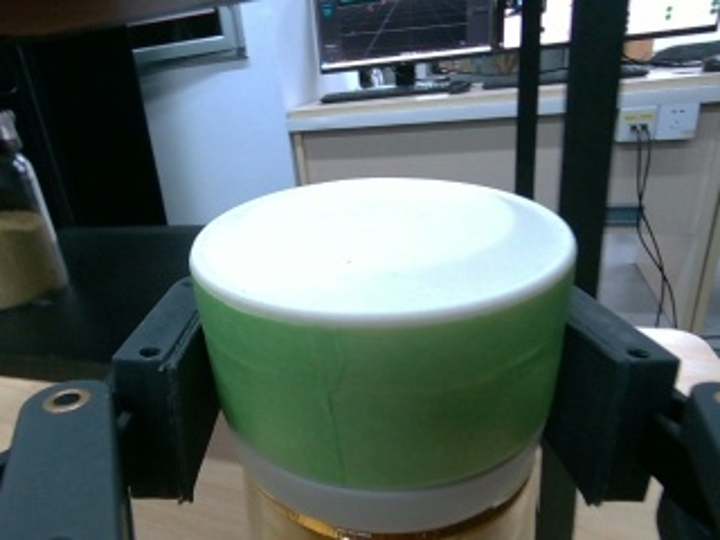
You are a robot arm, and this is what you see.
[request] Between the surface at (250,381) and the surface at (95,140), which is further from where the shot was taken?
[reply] It's the surface at (95,140).
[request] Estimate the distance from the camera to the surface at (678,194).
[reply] 118.0 centimeters.
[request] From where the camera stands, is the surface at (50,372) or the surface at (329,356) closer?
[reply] the surface at (329,356)
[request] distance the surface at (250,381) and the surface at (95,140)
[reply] ~168.2 centimeters
